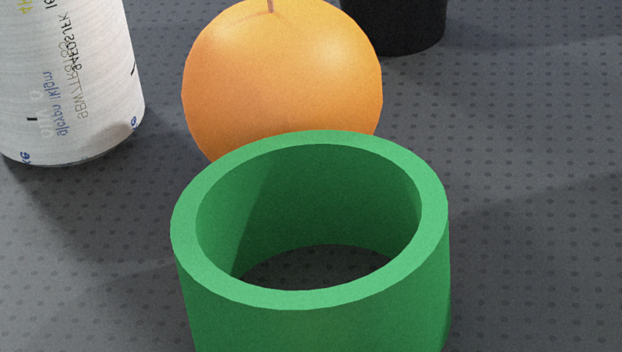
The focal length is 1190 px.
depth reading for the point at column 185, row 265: 0.38 m.
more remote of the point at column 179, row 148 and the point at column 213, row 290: The point at column 179, row 148.
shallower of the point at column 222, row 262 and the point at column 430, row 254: The point at column 430, row 254.
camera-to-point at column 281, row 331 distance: 0.37 m.
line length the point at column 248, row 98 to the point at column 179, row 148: 0.09 m.
